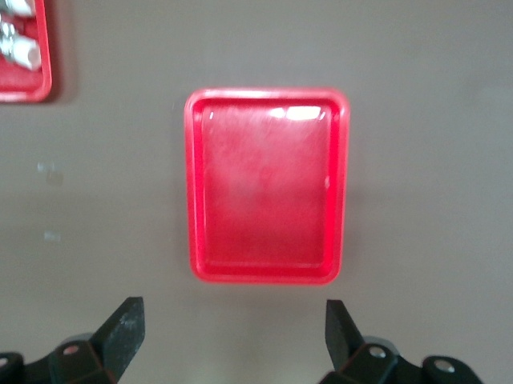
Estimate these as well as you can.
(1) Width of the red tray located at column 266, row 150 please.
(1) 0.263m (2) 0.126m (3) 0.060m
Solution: (1) 0.263m
